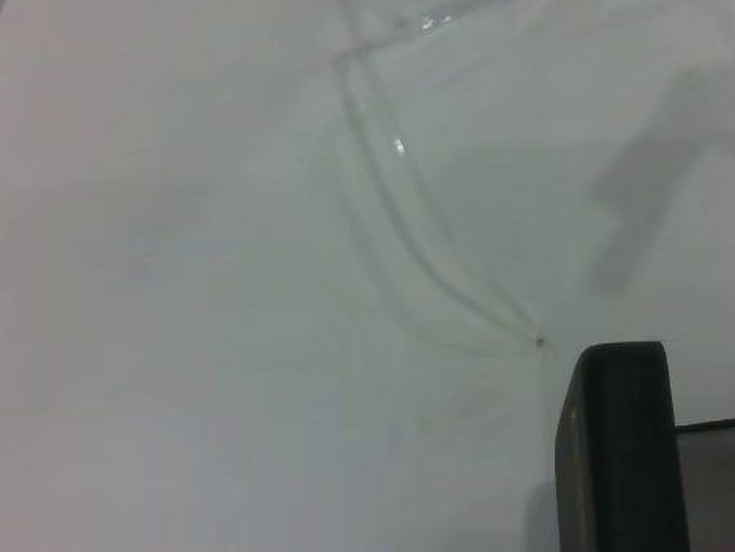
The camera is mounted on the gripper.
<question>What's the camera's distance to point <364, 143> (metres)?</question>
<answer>0.353 metres or so.</answer>
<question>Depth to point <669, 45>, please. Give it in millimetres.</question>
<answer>322 millimetres from the camera.</answer>
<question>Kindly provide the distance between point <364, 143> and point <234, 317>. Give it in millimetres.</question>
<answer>approx 79 millimetres</answer>
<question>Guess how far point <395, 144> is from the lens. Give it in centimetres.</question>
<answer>It's 34.8 centimetres away.</answer>
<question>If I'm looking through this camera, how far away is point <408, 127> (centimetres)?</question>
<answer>About 34.9 centimetres from the camera.</answer>
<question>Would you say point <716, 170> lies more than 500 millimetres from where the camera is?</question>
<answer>no</answer>
